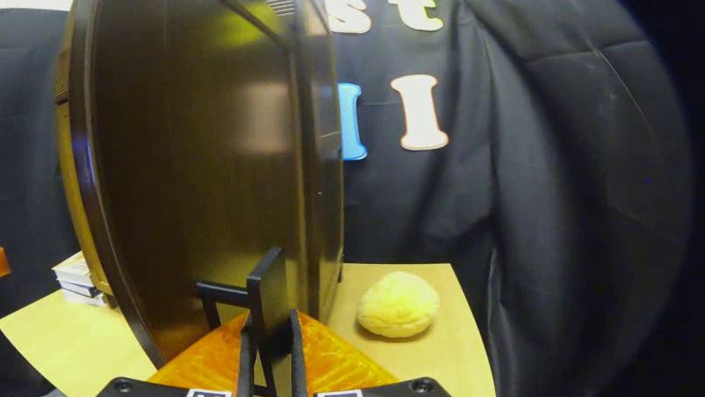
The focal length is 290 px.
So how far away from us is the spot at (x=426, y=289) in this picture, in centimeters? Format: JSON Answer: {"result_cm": 33.1}
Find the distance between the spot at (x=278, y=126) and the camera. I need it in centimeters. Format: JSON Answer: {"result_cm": 18.0}
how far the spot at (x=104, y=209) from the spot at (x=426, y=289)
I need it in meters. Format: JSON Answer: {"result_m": 0.344}
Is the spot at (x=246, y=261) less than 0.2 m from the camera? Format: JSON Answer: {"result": true}
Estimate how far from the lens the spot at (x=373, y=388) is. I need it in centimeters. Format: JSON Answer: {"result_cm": 7.0}
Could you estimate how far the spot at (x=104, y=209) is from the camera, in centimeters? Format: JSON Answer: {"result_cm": 6.0}
